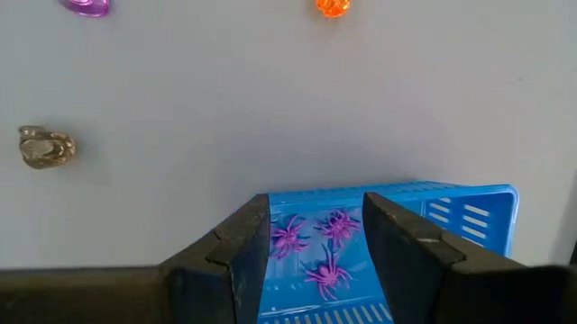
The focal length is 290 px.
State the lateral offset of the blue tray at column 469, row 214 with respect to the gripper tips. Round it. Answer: Right 10 centimeters
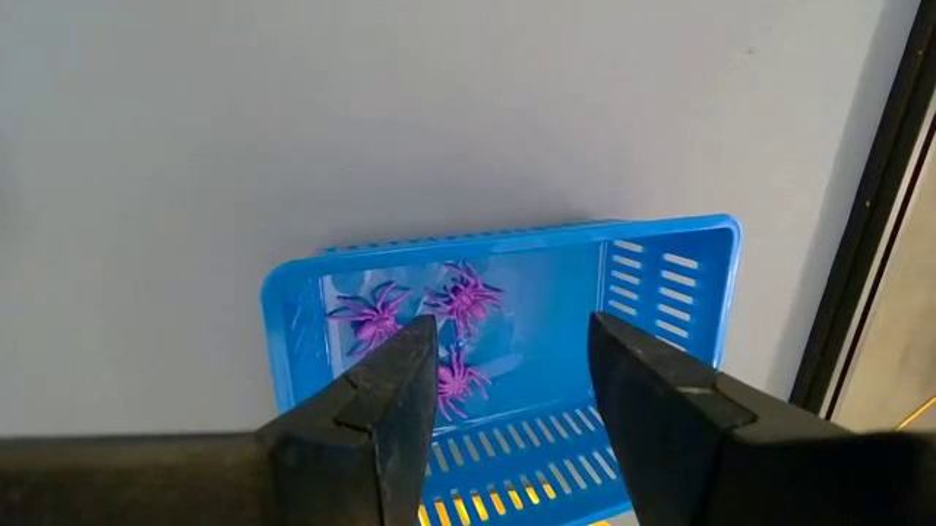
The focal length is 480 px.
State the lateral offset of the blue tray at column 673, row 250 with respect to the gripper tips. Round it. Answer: Right 7 centimeters
